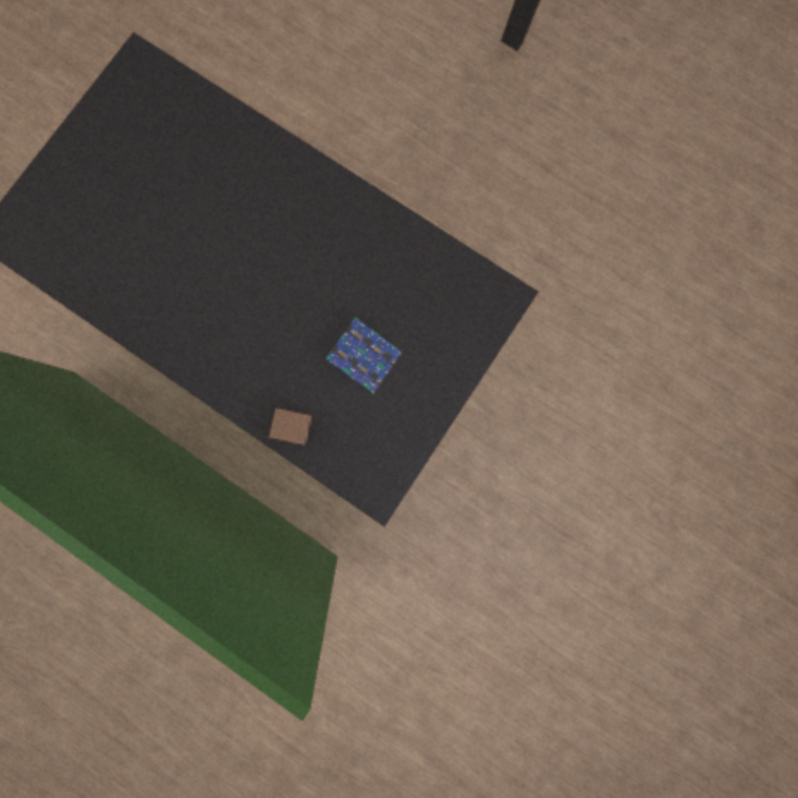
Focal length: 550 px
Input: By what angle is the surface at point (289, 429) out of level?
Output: approx. 0°
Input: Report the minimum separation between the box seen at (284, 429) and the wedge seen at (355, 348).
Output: approx. 4.6in
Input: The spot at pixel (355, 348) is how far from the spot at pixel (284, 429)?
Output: approx. 9.0in
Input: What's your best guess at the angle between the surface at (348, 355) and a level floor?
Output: approx. 11°
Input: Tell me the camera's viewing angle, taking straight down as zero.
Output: approx. 7°
